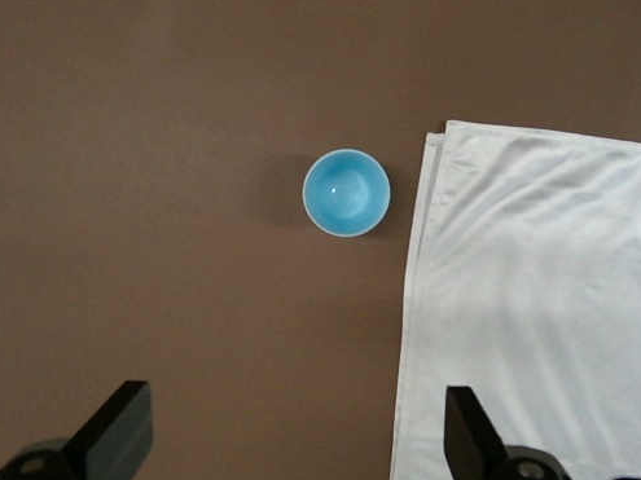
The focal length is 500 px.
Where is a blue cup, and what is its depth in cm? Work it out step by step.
Location: (345, 184)
Edges: (303, 192), (390, 192)
Size in the image = 390 − 303 = 87 px
True size ≈ 8.5 cm
Depth = focal length × true size / size in the image = 500 × 8.5 / 87 = 48.9 cm
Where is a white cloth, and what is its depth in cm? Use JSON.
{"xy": [573, 285], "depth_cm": 52.6}
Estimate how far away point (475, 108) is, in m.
0.52
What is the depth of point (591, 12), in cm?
51.9
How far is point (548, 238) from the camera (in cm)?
52.3
